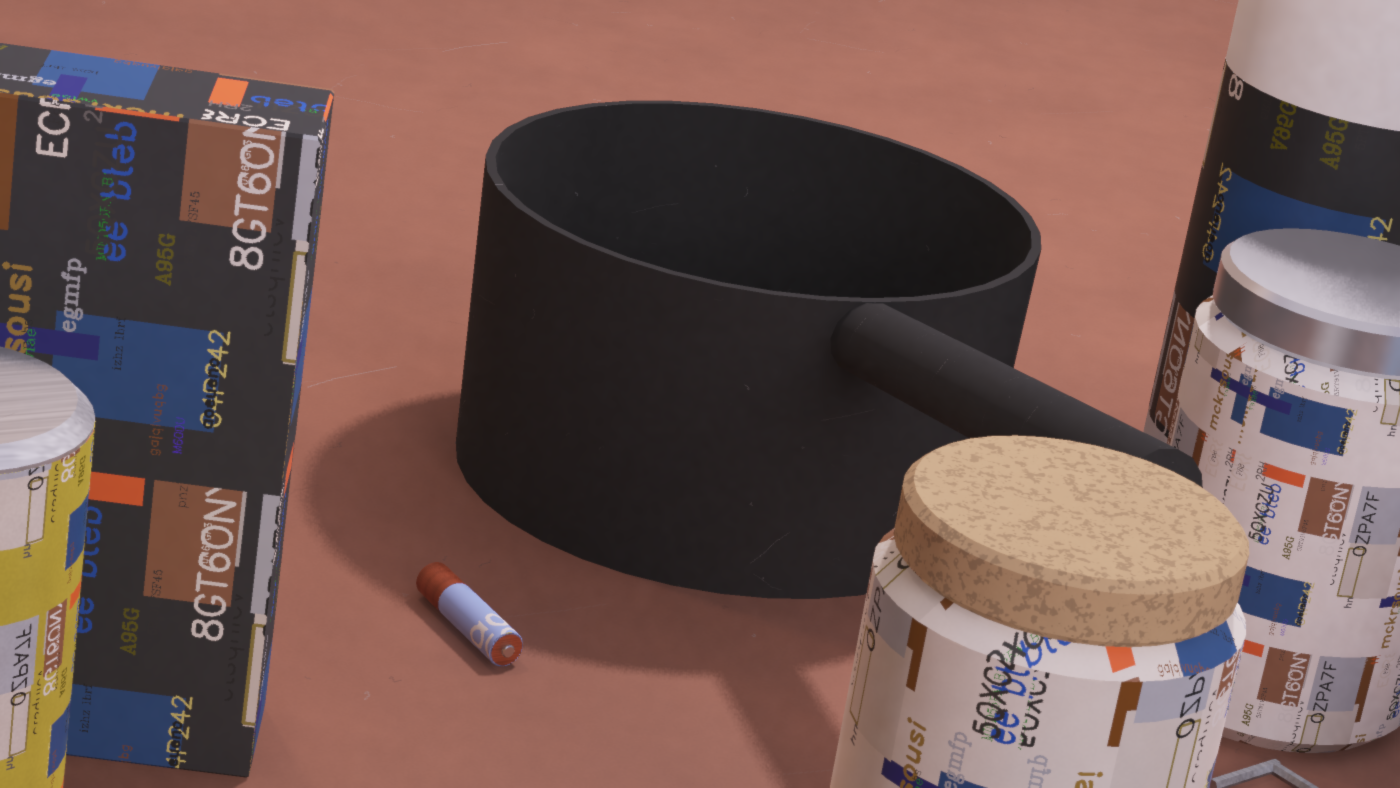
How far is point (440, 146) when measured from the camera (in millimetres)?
1286

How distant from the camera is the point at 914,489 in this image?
68.3cm

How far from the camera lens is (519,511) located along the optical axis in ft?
3.20

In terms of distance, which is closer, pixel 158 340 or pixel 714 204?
pixel 158 340

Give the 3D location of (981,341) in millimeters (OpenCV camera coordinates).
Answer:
(82, -15, 958)

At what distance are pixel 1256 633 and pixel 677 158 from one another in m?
0.28

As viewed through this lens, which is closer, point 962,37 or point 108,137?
point 108,137

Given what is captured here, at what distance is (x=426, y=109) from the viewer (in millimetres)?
1326

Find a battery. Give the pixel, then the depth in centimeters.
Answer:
(469, 614), 90.1 centimeters

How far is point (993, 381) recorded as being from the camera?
0.84 m

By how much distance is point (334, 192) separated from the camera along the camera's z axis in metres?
1.22

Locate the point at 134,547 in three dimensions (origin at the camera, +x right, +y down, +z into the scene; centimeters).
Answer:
(-13.6, 3.7, 79.4)

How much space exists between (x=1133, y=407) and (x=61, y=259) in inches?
18.97

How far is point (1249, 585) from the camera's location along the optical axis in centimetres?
89.8

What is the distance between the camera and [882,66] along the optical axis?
148.0cm

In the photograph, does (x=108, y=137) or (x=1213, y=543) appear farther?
(x=108, y=137)

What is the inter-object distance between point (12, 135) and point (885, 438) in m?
0.29

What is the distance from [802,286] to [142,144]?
0.37 m
